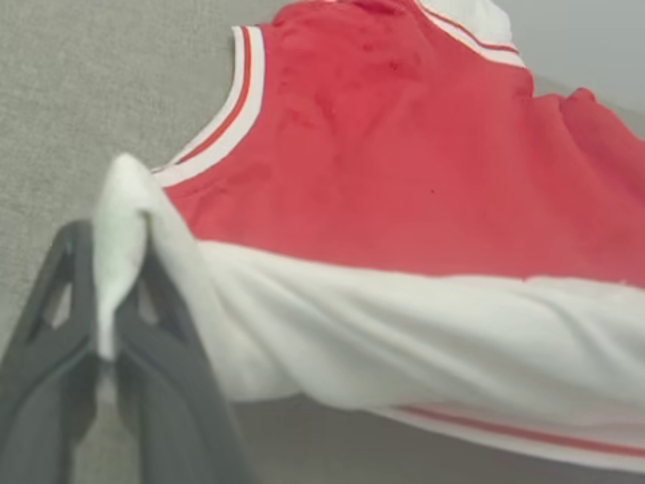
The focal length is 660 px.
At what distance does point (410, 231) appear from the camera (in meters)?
0.277

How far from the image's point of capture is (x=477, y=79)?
0.387 metres

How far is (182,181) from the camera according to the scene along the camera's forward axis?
244mm

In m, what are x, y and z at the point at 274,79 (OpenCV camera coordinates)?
(-0.023, -0.079, 0.320)

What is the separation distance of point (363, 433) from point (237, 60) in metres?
0.192

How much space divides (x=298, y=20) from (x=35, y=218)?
20.6cm

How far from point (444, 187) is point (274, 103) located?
8.2cm

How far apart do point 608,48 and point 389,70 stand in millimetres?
451

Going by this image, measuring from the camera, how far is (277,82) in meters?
0.319

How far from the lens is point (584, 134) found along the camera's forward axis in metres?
0.403

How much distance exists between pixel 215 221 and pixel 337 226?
0.165 ft

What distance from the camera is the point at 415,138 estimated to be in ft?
1.072

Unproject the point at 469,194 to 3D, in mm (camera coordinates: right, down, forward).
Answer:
(62, -22, 315)

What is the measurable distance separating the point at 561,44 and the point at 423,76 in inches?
16.17

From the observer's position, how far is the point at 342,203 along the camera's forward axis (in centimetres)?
27.4

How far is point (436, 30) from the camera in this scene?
39.9cm

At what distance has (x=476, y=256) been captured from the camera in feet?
0.931

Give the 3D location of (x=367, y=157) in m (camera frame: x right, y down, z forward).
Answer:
(0.019, -0.037, 0.301)
